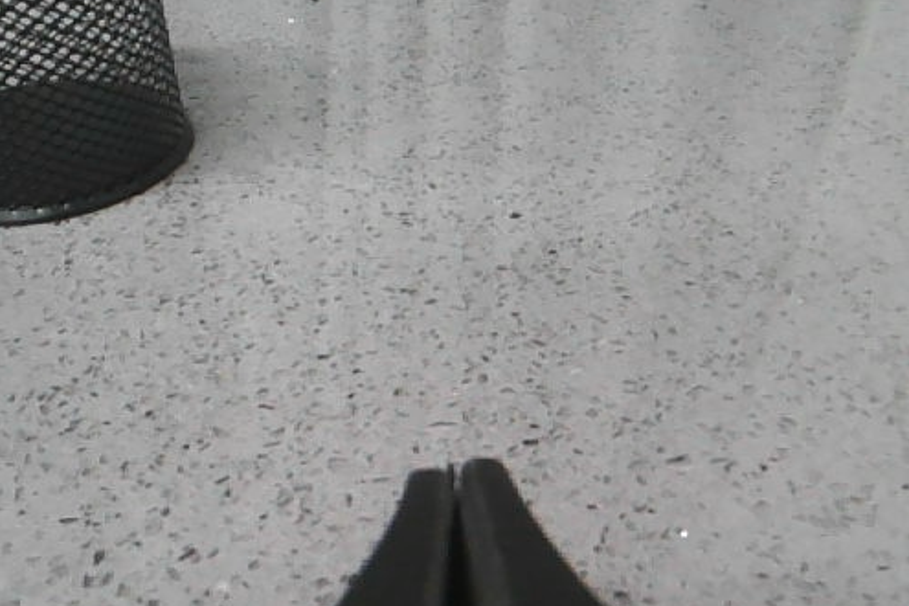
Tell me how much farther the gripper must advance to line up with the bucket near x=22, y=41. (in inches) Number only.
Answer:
5.3
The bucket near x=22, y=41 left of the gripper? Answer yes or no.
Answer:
Yes.
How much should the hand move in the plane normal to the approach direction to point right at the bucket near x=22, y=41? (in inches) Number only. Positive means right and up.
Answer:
(-4.2, 1.9)
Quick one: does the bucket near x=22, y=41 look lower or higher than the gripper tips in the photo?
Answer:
Higher.
